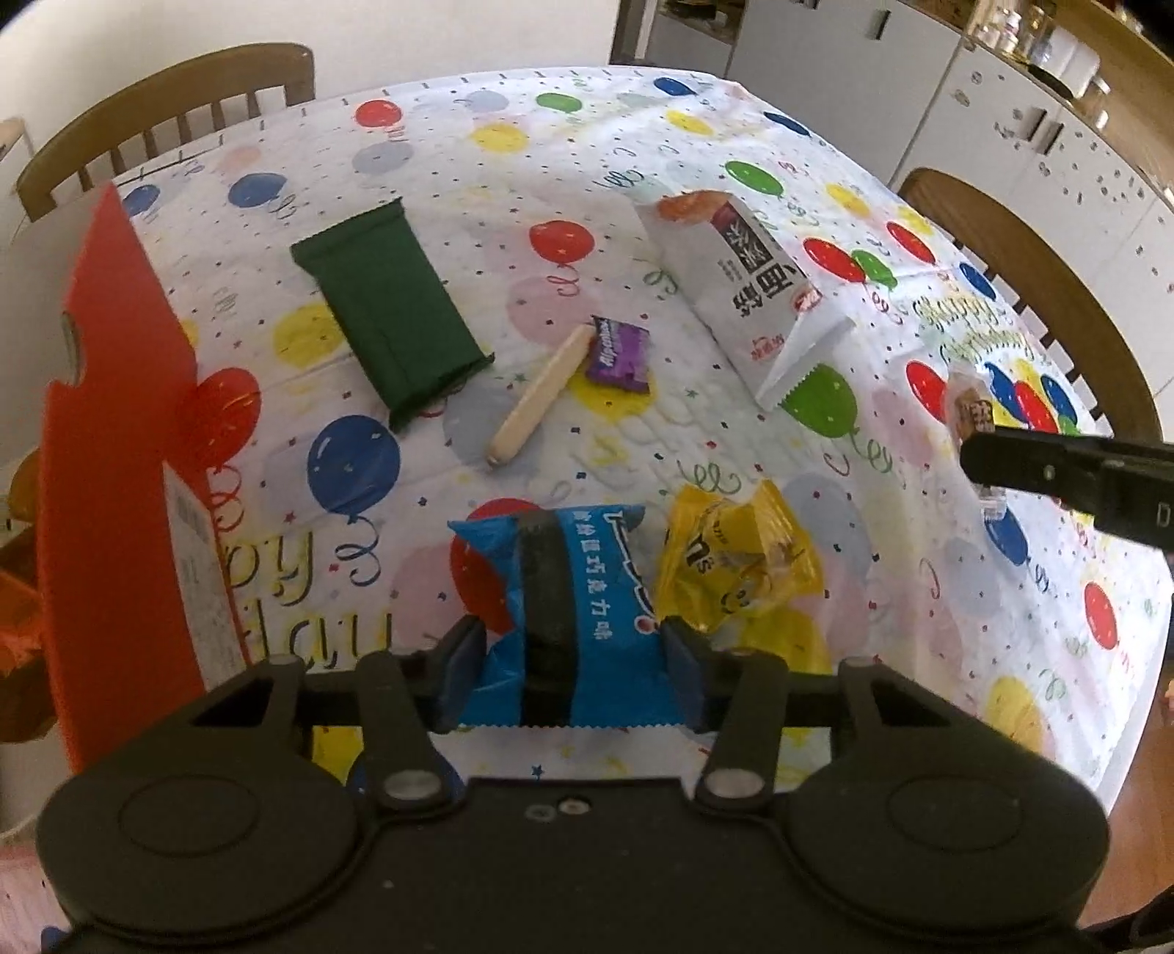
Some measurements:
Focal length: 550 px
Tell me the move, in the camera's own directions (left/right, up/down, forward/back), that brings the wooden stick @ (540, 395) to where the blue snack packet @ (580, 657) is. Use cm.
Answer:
right by 1.5, down by 8.0, back by 8.1
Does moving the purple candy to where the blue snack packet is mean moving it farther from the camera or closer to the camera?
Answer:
closer
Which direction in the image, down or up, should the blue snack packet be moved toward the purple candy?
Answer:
up
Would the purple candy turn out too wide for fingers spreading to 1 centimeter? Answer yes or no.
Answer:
yes
